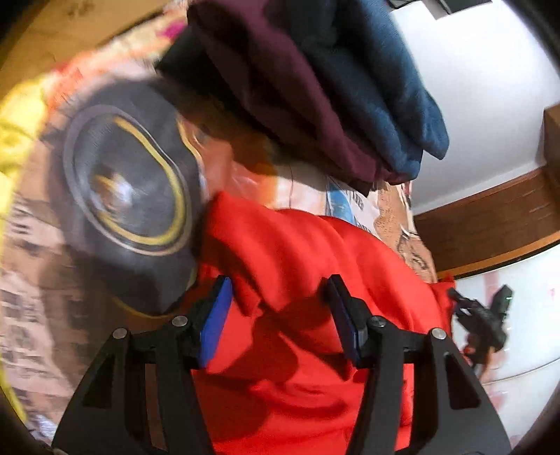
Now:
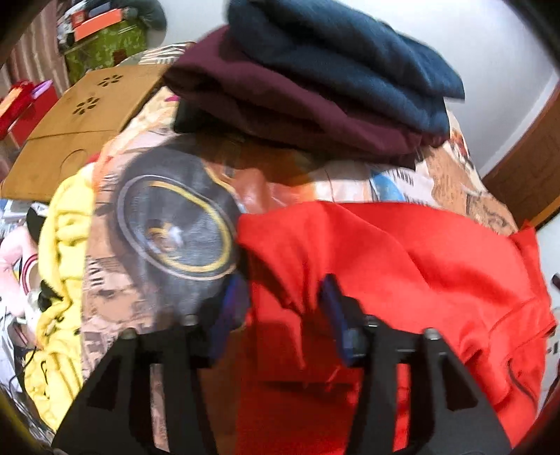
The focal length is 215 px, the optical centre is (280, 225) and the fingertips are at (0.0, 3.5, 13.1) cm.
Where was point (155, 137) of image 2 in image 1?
[136, 68]
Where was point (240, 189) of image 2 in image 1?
[207, 160]
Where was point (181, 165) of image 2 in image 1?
[154, 111]
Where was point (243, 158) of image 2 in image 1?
[219, 126]
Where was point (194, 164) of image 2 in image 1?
[169, 115]
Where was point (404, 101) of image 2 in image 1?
[394, 140]
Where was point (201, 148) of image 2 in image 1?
[181, 100]
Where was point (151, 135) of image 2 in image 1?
[132, 64]
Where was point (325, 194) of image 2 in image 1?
[284, 191]
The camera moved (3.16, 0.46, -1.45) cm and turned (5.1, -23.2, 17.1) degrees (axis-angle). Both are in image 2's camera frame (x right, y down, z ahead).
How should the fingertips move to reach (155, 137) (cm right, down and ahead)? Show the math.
Match in image 1: (136, 68)
Lens distortion: too large to triangulate
Depth ≈ 16.8 cm
Right of the camera ≈ -11.9 cm
Down from the camera ≈ -8.5 cm
From the fingertips = (right, down, depth) − fingertips = (-11.9, -8.5, 16.8) − (0.0, 3.5, 13.1) = (-11.9, -12.0, 3.7) cm
Between the fingers? no
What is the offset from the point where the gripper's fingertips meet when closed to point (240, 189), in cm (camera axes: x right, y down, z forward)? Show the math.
Match in image 1: (207, 160)
Lens distortion: too large to triangulate
Depth ≈ 17.5 cm
Right of the camera = (x − centre x) × depth ÷ focal length = (240 − 280) × 17.5 ÷ 215 = -3.3 cm
Down from the camera = (y − centre y) × depth ÷ focal length = (189 − 225) × 17.5 ÷ 215 = -2.9 cm
From the fingertips = (right, down, depth) − fingertips = (-3.3, -2.9, 17.5) − (0.0, 3.5, 13.1) = (-3.3, -6.4, 4.4) cm
Between the fingers? no
